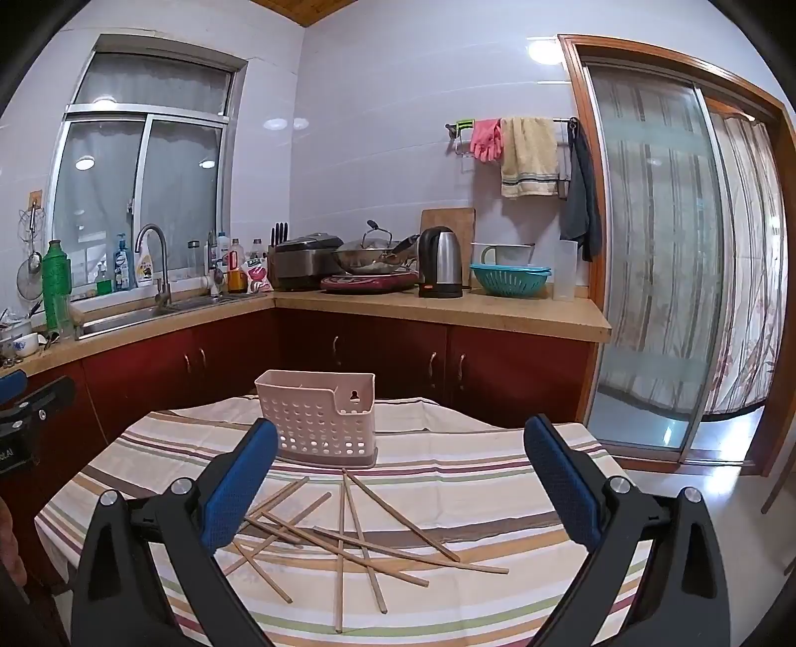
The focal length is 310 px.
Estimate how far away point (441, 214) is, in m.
1.27
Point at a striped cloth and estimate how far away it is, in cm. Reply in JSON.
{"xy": [457, 475], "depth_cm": 43.6}
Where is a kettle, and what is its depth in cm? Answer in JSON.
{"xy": [438, 246], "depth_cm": 91.3}
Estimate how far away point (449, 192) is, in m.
1.25
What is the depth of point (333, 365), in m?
1.03
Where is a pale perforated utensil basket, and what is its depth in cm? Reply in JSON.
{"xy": [322, 414], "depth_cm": 43.0}
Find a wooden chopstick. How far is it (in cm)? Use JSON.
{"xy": [448, 553], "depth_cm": 28.6}
